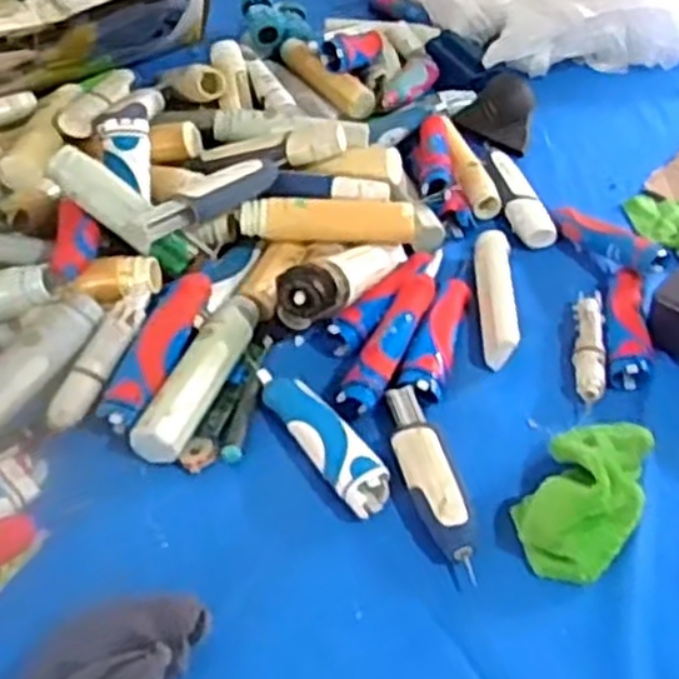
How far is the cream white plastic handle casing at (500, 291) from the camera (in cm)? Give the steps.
Endpoints: (486, 229), (503, 368)
True span ~ 11.7 cm
Apparent span = sqrt((503 - 486)**2 + (368 - 229)**2) = 140 px
Focal length ~ 910 px
Distance from the camera = focal length * true span / apparent span = 910 * 11.7 / 140 = 76.0 cm
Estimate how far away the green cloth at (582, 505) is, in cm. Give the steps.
Endpoints: (632, 422), (541, 579)
True span ~ 12.2 cm
Apparent span = sqrt((632 - 541)**2 + (579 - 422)**2) = 181 px
Distance from the camera = focal length * true span / apparent span = 910 * 12.2 / 181 = 61.3 cm
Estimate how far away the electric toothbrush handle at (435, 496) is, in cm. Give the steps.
Endpoints: (390, 389), (471, 579)
True span ~ 14.0 cm
Apparent span = sqrt((471 - 390)**2 + (579 - 389)**2) = 207 px
Distance from the camera = focal length * true span / apparent span = 910 * 14.0 / 207 = 61.5 cm
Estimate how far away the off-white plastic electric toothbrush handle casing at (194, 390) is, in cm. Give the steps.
Endpoints: (250, 298), (143, 460)
True span ~ 14.1 cm
Apparent span = sqrt((250 - 143)**2 + (460 - 298)**2) = 194 px
Distance from the camera = focal length * true span / apparent span = 910 * 14.1 / 194 = 66.1 cm
